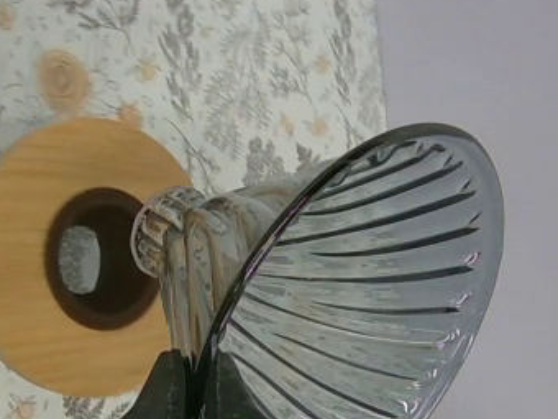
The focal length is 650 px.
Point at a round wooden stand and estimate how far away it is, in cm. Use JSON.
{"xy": [38, 253], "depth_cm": 25.5}
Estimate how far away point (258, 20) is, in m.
0.534
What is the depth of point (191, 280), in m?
0.155
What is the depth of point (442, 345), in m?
0.192
